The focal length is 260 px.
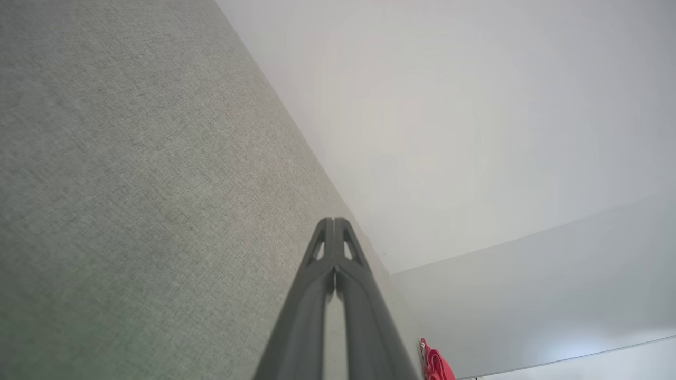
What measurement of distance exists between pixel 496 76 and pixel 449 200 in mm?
325

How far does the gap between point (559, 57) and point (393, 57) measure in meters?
0.32

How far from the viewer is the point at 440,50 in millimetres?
519

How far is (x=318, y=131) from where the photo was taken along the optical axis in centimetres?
64.4

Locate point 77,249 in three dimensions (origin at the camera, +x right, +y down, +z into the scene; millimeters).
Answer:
(-125, 33, 118)

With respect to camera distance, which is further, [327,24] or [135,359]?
[327,24]

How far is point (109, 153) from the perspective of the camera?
14.5 cm

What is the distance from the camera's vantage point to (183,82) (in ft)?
0.72

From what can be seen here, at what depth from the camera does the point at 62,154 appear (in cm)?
12.5

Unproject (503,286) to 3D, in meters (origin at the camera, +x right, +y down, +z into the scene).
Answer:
(0.513, 0.326, 0.776)

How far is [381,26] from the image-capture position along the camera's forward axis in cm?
50.8

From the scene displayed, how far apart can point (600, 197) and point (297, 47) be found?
0.82 meters

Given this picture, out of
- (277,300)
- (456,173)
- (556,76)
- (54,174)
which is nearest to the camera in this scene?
(54,174)

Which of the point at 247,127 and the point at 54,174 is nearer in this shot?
the point at 54,174

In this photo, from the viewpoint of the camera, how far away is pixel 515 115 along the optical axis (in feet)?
1.83

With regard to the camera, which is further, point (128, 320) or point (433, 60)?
point (433, 60)

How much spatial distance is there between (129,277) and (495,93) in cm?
65.6

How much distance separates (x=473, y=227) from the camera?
739mm

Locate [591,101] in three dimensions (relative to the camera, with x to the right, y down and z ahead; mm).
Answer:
(525, -165, 506)

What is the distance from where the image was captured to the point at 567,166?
1.945 feet

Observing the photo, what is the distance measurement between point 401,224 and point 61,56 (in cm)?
74.7

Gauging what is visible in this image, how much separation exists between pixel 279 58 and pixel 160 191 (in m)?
0.49

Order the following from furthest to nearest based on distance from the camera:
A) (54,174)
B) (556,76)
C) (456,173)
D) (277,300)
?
(456,173) → (556,76) → (277,300) → (54,174)
